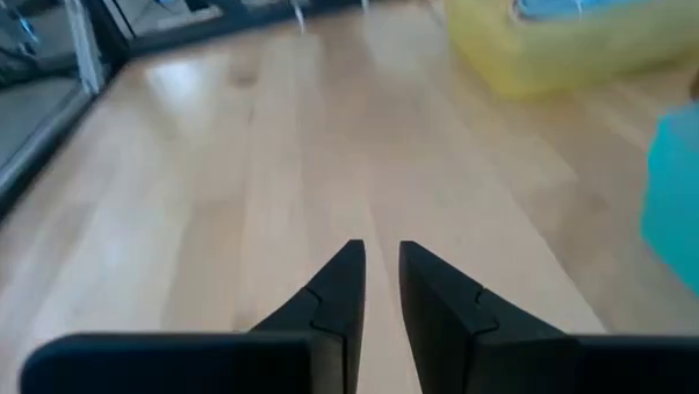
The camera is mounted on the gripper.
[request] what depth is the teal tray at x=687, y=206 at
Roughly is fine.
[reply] 17 cm.
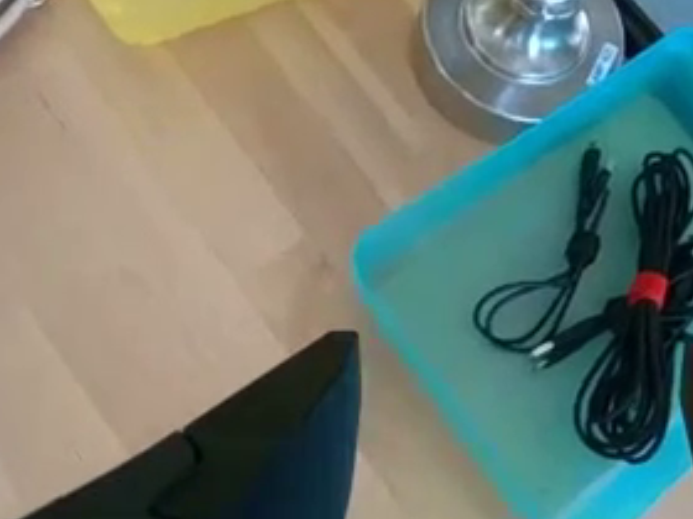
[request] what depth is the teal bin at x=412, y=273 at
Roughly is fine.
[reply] 46 cm.
